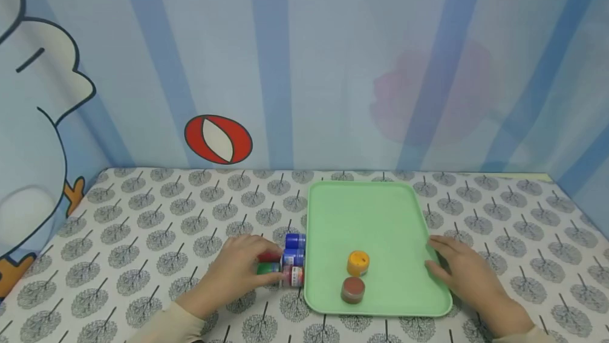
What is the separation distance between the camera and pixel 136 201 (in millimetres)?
626

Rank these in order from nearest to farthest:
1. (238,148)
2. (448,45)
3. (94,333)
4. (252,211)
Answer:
(94,333) < (448,45) < (252,211) < (238,148)

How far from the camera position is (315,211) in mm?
595

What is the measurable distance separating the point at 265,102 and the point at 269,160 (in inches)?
6.05

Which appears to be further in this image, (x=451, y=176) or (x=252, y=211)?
(x=451, y=176)

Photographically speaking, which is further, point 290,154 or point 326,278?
point 290,154

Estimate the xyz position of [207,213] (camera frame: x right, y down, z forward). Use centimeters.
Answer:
(-18.9, 9.1, 60.6)

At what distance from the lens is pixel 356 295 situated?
17.82 inches

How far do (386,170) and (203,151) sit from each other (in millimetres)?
407

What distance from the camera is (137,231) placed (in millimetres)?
567

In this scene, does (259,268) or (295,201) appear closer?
(259,268)

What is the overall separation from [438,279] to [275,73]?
0.462 m

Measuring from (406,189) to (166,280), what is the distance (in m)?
0.489

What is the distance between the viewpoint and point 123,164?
71.1cm

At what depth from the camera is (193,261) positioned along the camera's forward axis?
522 mm

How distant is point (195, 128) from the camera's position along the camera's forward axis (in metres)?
0.642

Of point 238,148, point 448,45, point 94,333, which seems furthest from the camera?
point 238,148

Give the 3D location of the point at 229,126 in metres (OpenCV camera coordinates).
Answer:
(-0.152, -0.101, 0.637)

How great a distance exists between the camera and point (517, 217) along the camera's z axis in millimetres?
604

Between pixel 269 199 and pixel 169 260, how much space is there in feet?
0.720

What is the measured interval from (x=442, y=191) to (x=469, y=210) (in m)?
0.067

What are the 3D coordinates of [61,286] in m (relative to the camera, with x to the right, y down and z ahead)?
(-0.376, 0.197, 0.481)

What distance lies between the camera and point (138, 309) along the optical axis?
0.454 meters
